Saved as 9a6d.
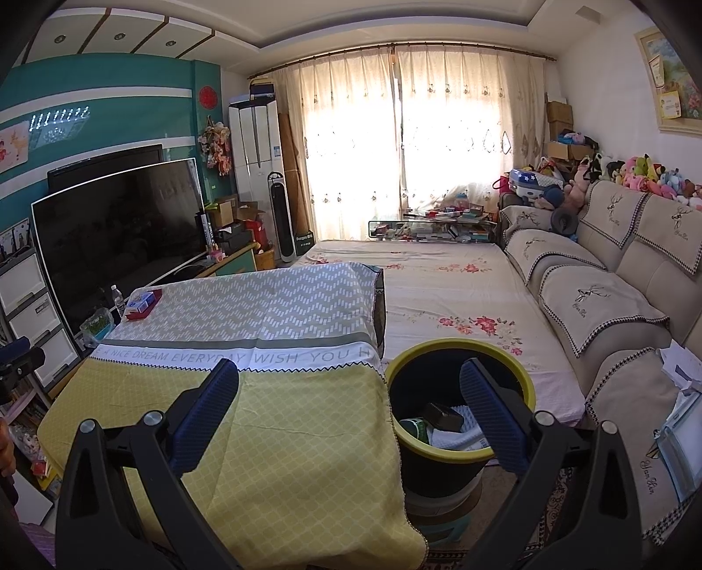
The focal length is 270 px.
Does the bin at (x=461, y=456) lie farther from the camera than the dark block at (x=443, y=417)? No
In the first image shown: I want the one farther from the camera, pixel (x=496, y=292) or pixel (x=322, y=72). pixel (x=322, y=72)
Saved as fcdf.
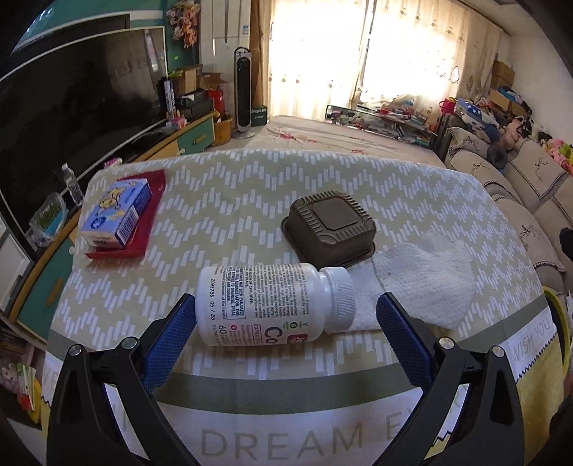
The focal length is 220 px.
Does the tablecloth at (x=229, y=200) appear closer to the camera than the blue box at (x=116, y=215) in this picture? No
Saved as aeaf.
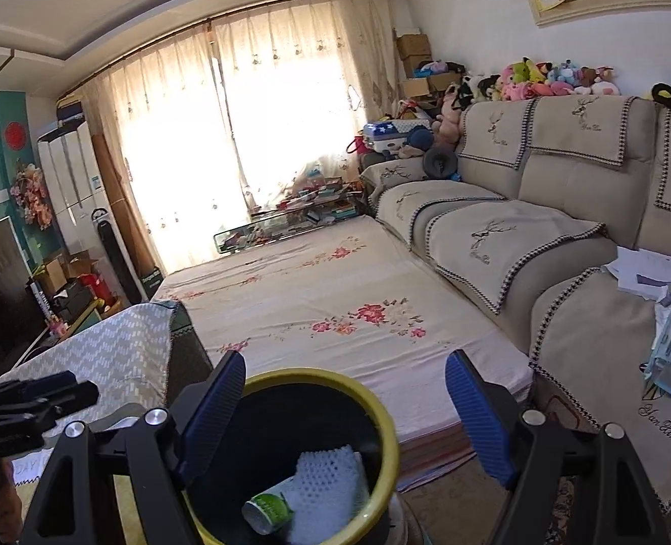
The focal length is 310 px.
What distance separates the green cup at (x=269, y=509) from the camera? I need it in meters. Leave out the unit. 0.28
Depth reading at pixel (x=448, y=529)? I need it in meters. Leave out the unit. 0.57
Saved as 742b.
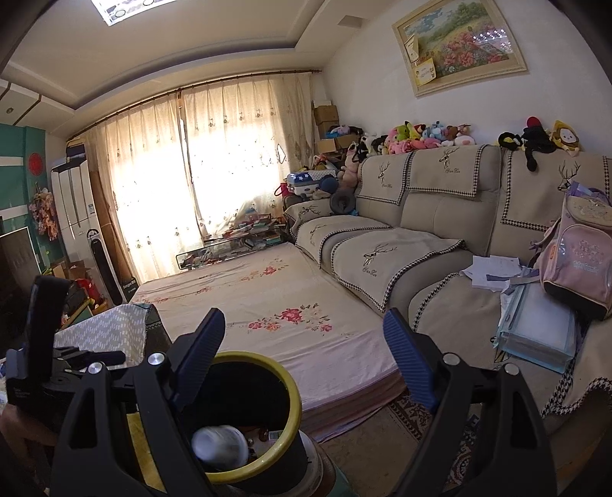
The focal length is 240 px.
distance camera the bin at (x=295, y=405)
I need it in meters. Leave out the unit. 0.24
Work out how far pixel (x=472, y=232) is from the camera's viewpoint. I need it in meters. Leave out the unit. 0.98
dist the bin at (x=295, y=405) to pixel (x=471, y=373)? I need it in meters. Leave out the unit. 0.25
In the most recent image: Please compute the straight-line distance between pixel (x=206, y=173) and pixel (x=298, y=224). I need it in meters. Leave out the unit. 1.32
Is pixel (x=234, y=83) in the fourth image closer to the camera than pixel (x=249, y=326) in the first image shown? No
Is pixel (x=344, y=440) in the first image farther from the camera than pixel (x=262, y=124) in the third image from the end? No
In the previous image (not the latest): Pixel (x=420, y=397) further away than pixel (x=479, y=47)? No
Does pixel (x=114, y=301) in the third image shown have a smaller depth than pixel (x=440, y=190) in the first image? Yes
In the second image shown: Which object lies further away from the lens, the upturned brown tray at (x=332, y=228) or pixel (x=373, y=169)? pixel (x=373, y=169)
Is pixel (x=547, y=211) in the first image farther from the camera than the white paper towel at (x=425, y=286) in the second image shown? Yes
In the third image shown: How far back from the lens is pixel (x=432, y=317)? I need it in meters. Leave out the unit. 1.12
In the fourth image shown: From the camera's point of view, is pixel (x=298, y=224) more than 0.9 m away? Yes
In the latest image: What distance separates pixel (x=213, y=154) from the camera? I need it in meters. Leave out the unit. 2.45
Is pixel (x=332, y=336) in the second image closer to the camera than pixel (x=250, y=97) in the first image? Yes
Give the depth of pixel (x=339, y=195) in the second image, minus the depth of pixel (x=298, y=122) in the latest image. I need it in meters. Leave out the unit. -2.45
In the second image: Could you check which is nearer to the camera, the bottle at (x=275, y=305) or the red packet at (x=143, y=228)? bottle
